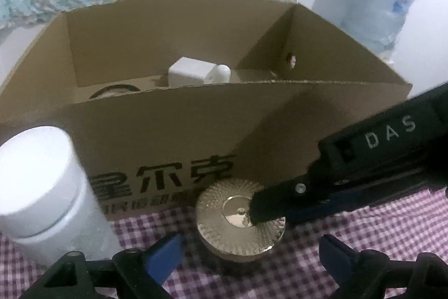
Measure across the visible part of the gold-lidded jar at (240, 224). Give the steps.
Actual size ≈ 6.8 cm
Opposite edges: (235, 178), (246, 273)
Size in the image = √((246 − 235)² + (273 − 178)²) = 96 px
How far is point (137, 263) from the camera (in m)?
0.088
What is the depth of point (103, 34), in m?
0.243
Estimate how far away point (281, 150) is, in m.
0.190
